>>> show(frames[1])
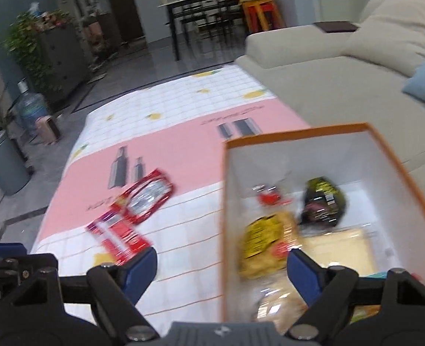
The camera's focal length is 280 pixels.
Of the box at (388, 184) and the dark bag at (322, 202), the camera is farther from the dark bag.
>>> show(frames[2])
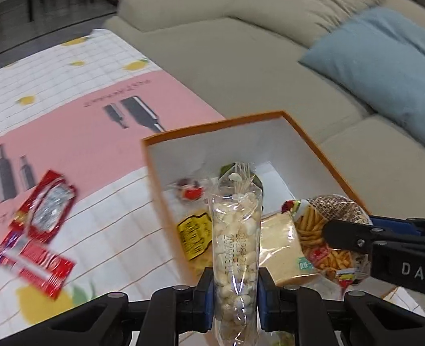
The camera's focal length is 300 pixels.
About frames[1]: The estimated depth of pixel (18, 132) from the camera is 88 inches.
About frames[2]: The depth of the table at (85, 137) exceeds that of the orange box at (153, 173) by 8 inches.
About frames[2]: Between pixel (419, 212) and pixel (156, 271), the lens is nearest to pixel (156, 271).
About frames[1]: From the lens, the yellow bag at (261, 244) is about 13 inches away.
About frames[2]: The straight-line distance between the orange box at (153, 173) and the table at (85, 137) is 11 inches.
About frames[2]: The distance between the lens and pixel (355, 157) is 21 inches.
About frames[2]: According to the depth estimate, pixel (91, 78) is 27 inches from the camera.
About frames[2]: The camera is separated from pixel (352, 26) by 28 inches.
